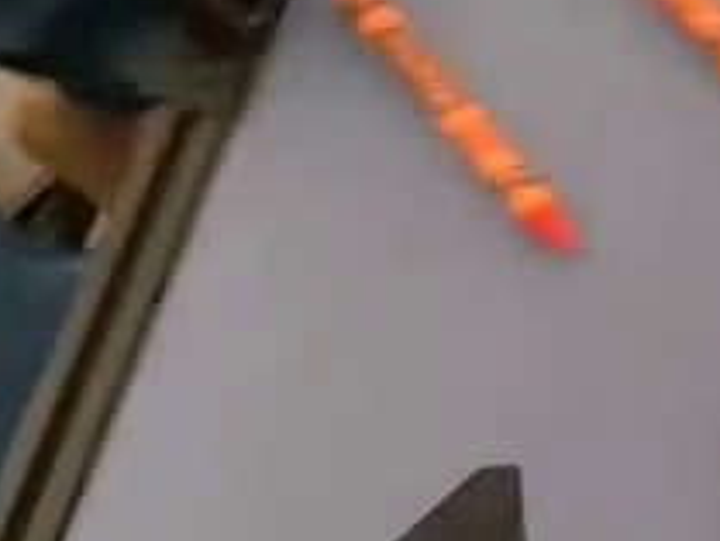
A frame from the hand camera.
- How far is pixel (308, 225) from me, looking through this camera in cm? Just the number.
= 27.8
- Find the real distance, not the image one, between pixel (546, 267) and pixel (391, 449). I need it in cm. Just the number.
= 5.5
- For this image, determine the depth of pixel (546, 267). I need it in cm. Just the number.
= 25.8
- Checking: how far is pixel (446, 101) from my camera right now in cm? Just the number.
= 27.0
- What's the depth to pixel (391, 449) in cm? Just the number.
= 25.6
